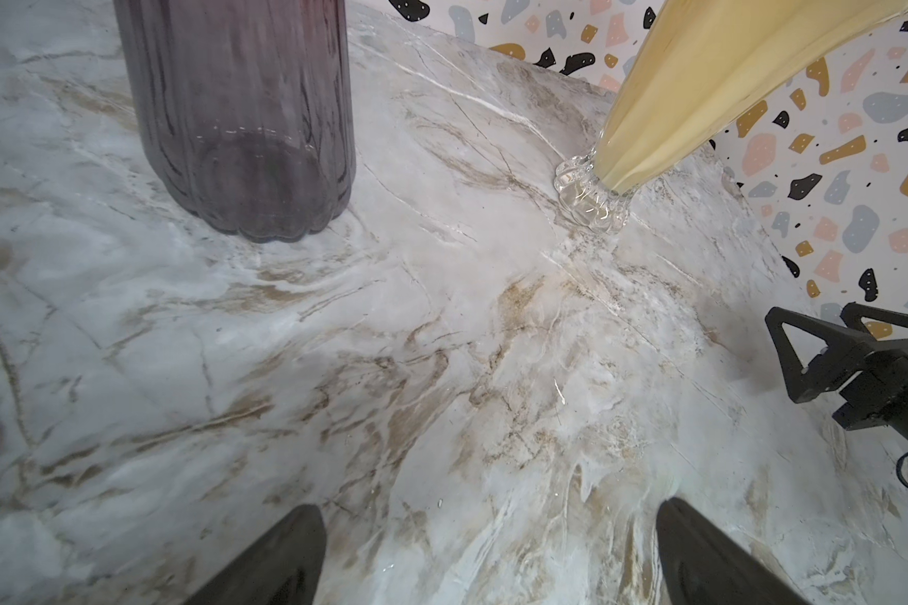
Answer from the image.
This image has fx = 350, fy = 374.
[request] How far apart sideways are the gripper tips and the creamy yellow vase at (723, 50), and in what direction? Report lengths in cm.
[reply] 15.1 cm right.
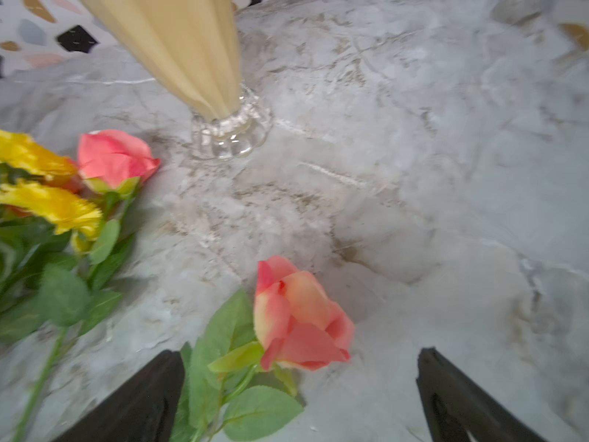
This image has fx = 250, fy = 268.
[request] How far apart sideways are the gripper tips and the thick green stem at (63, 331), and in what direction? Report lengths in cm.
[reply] 20.8 cm left.
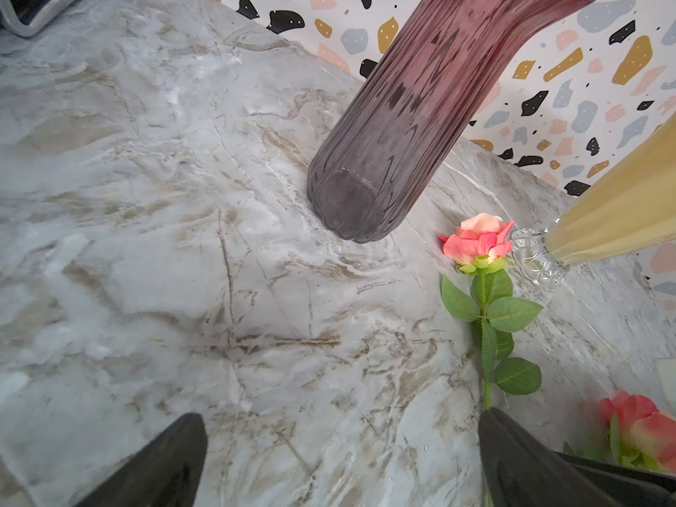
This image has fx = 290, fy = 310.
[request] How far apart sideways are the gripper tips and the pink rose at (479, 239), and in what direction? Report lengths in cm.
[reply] 14.7 cm right.
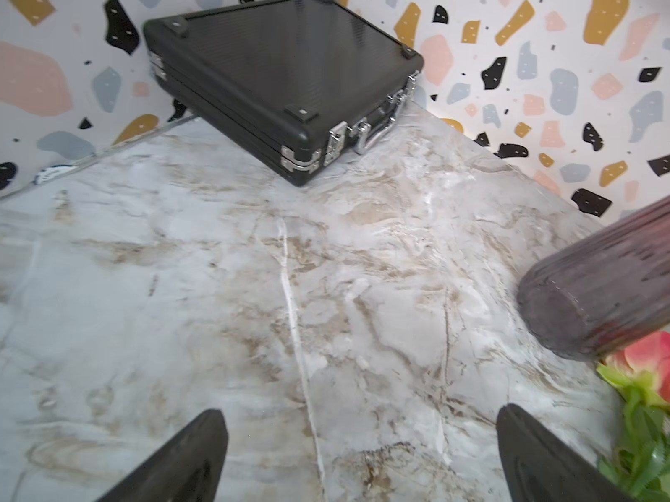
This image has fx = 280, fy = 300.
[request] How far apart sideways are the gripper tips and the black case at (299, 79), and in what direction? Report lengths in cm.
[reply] 6.4 cm left.
